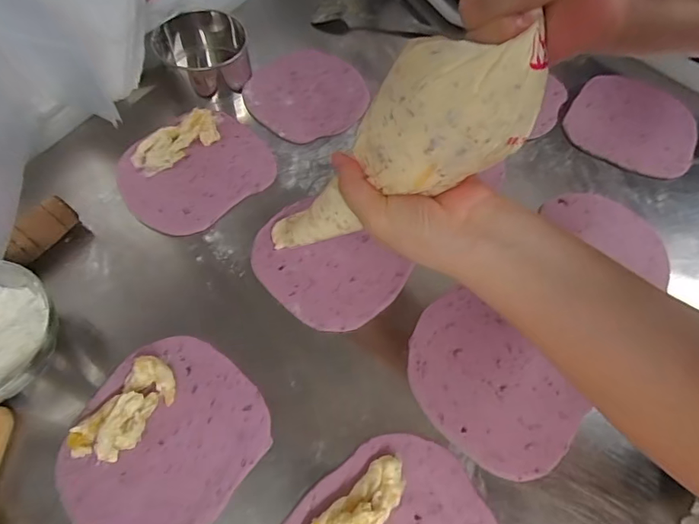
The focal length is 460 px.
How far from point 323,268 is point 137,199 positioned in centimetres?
18.9

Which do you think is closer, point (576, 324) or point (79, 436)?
point (576, 324)

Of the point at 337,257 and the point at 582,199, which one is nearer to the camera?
the point at 337,257

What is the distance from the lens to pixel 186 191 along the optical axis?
0.444 m

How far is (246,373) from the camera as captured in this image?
365 millimetres

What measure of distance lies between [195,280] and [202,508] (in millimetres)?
179

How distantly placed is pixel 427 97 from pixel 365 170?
79 millimetres

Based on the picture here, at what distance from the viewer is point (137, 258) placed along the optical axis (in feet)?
1.343

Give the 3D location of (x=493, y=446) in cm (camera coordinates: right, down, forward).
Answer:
(10.9, 13.9, 34.9)

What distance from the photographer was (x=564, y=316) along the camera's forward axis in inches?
9.83

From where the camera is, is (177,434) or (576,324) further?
(177,434)

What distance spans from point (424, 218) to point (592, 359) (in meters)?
0.121

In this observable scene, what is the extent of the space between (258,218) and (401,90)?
0.760ft

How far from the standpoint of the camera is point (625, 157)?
1.657 ft

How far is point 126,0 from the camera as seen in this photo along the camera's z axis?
405mm

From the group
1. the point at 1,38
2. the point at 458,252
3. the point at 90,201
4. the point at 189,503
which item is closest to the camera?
the point at 458,252

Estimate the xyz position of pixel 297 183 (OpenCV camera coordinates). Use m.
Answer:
(-0.052, -0.078, 0.464)

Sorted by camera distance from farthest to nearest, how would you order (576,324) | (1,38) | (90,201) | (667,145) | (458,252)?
1. (667,145)
2. (90,201)
3. (1,38)
4. (458,252)
5. (576,324)

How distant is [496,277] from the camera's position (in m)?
0.271

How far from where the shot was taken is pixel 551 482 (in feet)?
1.118

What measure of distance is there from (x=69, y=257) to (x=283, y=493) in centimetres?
27.4

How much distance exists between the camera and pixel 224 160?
465mm

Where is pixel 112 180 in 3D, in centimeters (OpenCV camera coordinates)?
(-22.9, -7.8, 44.7)
